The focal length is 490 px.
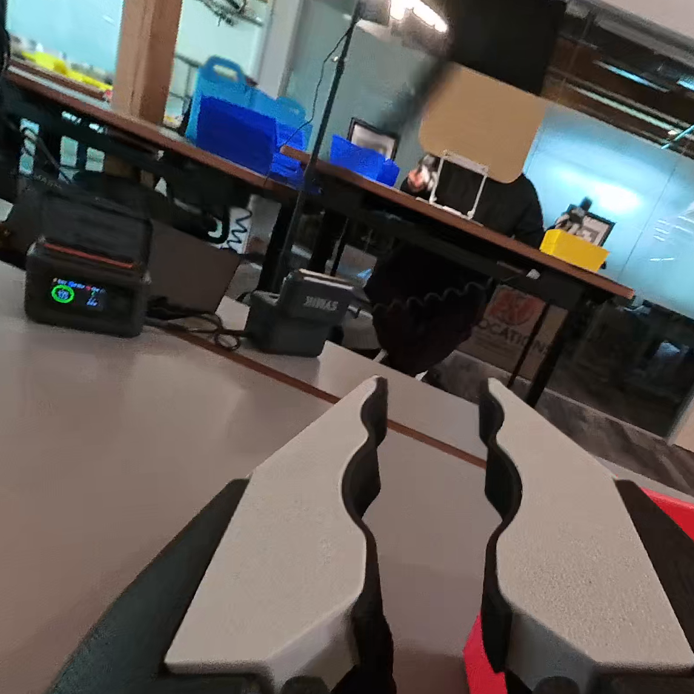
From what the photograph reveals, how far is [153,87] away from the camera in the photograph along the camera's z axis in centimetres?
286.7

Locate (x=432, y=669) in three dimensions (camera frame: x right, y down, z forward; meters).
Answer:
(0.037, 0.144, 0.193)

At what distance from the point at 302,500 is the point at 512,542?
39 mm

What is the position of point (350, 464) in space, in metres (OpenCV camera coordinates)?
(0.001, 0.025, 0.097)

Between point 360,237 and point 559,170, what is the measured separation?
1.518m

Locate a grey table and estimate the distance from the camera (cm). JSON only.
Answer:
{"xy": [41, 442], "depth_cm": 27.9}

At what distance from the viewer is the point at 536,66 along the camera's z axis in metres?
1.407

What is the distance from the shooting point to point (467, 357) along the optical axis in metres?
3.890

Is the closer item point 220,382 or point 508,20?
point 220,382

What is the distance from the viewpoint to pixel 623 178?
337.3 cm

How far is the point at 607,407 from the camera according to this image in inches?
144.30

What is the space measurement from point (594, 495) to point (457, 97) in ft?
5.461

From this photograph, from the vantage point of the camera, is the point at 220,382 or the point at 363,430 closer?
the point at 363,430

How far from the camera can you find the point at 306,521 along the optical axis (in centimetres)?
8.4

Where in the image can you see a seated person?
(488, 203)

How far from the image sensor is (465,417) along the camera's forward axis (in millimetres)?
518

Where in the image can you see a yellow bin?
(573, 247)

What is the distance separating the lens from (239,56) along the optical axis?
4225 mm

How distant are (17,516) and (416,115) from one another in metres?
3.883
